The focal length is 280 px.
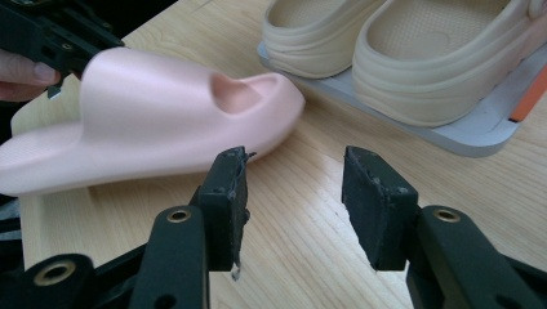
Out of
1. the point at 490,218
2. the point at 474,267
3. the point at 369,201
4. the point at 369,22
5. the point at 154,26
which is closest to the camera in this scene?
the point at 474,267

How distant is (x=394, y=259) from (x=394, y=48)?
0.562ft

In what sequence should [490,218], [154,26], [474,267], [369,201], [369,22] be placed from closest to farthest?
[474,267]
[369,201]
[490,218]
[369,22]
[154,26]

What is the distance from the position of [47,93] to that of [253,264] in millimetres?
446

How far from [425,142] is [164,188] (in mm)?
213

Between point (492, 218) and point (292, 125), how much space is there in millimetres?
134

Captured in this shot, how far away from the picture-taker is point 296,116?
20.5cm

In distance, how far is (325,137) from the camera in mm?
227

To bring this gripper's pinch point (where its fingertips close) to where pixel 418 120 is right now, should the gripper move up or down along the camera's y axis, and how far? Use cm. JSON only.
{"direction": "up", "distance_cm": 2.9}

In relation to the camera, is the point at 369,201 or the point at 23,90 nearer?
the point at 369,201

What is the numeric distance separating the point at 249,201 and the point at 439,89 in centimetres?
14.6

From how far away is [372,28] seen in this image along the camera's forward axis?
191 millimetres

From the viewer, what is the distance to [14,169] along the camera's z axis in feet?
0.671

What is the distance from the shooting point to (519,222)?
0.156m

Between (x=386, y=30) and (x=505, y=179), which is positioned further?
(x=386, y=30)

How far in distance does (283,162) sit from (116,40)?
17.7 centimetres

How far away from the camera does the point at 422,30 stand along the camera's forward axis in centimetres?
20.4

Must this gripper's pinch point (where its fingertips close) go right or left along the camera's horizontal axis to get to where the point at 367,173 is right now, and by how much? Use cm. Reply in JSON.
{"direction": "right", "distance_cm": 1.9}

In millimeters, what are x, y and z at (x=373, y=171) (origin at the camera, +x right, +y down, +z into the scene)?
(30, 5, 83)

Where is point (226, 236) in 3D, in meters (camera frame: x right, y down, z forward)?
(-0.013, 0.022, 0.076)

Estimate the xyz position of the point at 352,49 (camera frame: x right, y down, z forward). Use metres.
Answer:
(0.066, -0.087, 0.232)

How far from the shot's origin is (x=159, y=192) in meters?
0.246

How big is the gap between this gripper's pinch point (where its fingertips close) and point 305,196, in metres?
0.094

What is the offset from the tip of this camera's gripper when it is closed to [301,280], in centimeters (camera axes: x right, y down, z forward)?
(0.9, 7.1, 5.9)

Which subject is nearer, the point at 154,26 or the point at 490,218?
the point at 490,218

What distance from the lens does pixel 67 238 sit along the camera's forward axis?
24.7 centimetres

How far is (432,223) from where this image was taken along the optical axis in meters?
0.066
